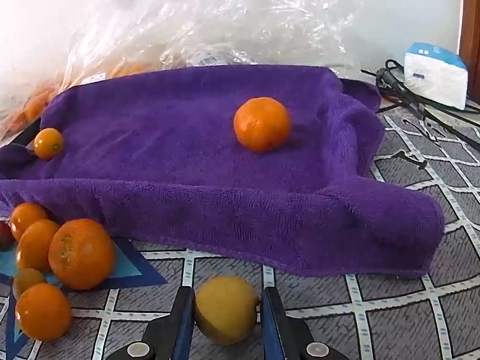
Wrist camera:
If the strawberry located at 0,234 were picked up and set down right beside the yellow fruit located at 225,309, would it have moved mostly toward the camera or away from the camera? toward the camera
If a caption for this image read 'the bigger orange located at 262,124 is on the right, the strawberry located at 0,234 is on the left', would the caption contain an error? no
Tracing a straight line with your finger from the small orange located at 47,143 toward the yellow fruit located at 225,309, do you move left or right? right
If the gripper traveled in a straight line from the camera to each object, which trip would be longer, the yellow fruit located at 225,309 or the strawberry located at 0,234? the strawberry
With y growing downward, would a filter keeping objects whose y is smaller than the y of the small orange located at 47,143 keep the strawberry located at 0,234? no
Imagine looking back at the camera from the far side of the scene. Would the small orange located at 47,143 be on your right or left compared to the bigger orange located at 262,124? right
